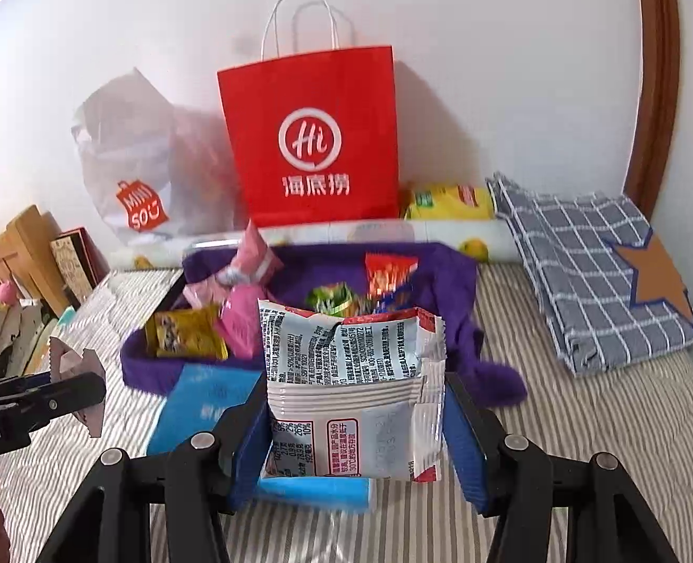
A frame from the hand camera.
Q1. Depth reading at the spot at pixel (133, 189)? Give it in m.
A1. ~0.405 m

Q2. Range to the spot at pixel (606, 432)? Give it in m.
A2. ~0.190 m

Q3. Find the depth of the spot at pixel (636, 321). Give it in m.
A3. ~0.249 m

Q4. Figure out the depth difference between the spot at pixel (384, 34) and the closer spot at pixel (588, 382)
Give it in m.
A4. ~0.135 m

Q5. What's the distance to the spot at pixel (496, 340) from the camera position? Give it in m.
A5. ~0.297 m

